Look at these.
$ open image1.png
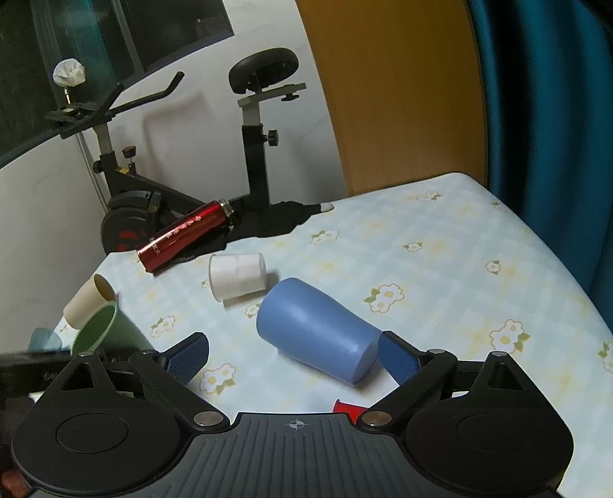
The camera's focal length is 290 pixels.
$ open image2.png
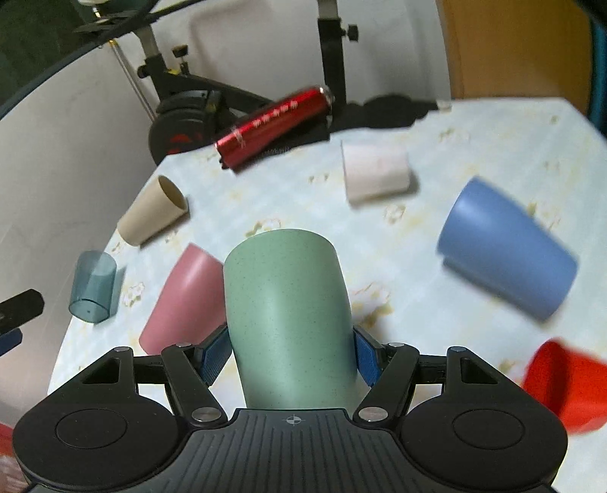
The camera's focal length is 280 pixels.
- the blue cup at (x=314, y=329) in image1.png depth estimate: 23.3 centimeters.
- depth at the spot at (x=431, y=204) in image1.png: 42.9 centimeters.
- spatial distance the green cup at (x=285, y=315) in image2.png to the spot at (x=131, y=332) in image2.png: 29.1 centimeters.
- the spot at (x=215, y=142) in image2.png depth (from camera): 38.4 centimeters.
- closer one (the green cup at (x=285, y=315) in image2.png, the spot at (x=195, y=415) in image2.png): The spot at (x=195, y=415) in image2.png.
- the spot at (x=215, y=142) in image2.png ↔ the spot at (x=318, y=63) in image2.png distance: 76.7 centimeters.
